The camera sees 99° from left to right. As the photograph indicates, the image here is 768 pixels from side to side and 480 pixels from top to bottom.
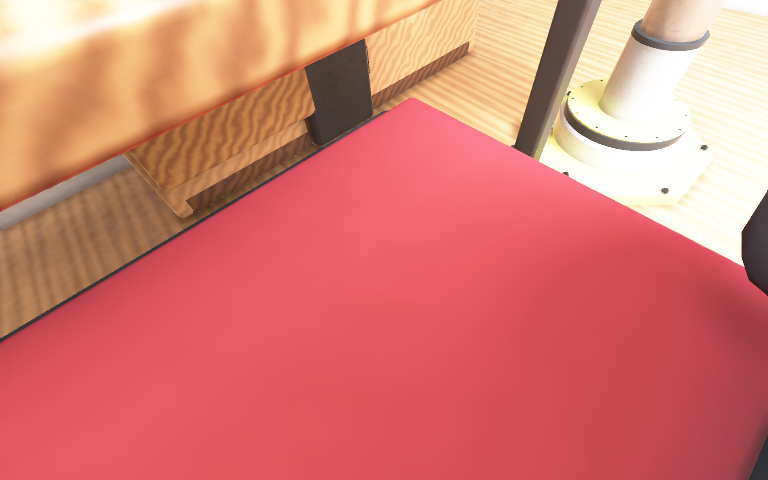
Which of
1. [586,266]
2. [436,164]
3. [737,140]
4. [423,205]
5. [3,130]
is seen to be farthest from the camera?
[737,140]

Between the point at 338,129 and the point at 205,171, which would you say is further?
the point at 338,129

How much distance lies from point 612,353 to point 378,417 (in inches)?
5.87

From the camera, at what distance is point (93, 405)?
0.209 meters

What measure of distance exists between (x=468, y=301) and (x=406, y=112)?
0.234m

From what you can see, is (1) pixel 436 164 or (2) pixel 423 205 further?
(1) pixel 436 164

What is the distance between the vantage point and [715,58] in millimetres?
1470

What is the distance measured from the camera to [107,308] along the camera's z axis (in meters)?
0.250

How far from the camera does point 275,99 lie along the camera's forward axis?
3.409 feet

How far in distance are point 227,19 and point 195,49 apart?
0.025 meters

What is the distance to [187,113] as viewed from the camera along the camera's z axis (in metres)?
0.206

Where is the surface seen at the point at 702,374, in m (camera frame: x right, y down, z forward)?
(0.187, 0.079, 0.194)

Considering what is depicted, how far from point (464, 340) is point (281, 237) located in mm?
166

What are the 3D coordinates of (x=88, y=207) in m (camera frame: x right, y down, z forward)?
(-1.073, -0.118, 1.199)

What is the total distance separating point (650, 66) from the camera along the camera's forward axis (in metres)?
0.889

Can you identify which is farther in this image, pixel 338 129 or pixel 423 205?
pixel 338 129

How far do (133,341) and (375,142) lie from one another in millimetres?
264

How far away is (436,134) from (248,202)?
19.8cm

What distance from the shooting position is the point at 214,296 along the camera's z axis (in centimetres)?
24.9

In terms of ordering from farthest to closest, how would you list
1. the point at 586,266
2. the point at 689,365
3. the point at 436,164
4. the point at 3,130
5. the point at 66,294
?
1. the point at 66,294
2. the point at 436,164
3. the point at 586,266
4. the point at 689,365
5. the point at 3,130

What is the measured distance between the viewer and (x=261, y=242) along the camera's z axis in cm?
27.6

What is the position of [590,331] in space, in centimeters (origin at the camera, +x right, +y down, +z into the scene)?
(13.3, 5.9, 21.3)

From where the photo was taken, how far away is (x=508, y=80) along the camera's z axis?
4.880ft
